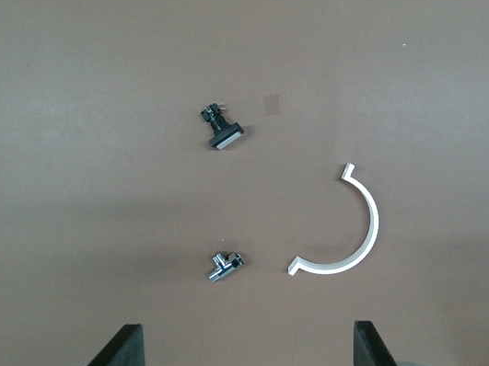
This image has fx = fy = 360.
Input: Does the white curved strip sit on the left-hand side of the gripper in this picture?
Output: no
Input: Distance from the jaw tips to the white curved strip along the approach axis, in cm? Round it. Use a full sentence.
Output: In the pointing direction, the distance still to close between the jaws and the white curved strip is 39 centimeters.
